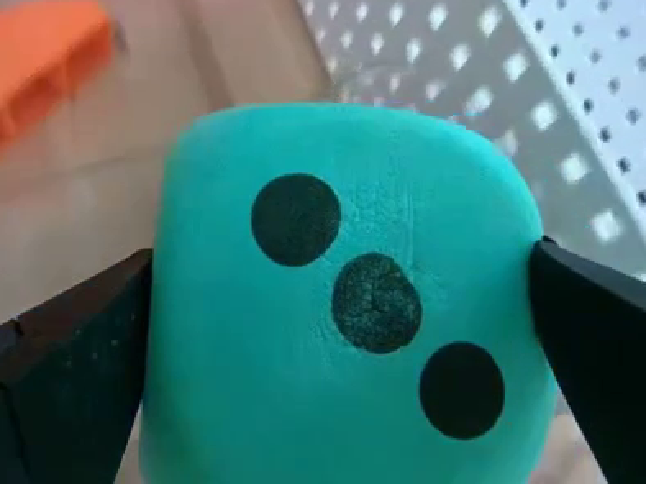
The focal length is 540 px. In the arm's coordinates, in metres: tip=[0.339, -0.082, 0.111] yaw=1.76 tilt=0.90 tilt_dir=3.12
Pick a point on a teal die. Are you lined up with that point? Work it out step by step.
Teal die: at (341, 310)
Going straight down, the gripper lands at: (358, 277)
Offset right in the picture ~ -0.007 m
Offset up in the picture ~ -0.011 m
Picture right, in the arm's axes = (cos(yaw), sin(yaw)) = (cos(1.76), sin(1.76)) = (-0.188, 0.982)
Picture up, in the arm's axes = (-sin(yaw), cos(yaw)) = (-0.982, -0.188)
Move = offset right * picture right + offset up * picture up = -0.007 * (-0.188, 0.982) + (-0.011) * (-0.982, -0.188) = (0.012, -0.005) m
New position = tip + move = (0.339, -0.082) + (0.012, -0.005) = (0.351, -0.087) m
Distance to move = sqrt(0.012**2 + (-0.005)**2) = 0.013 m
Lined up (within 0.02 m)? 0.013 < 0.02, so yes
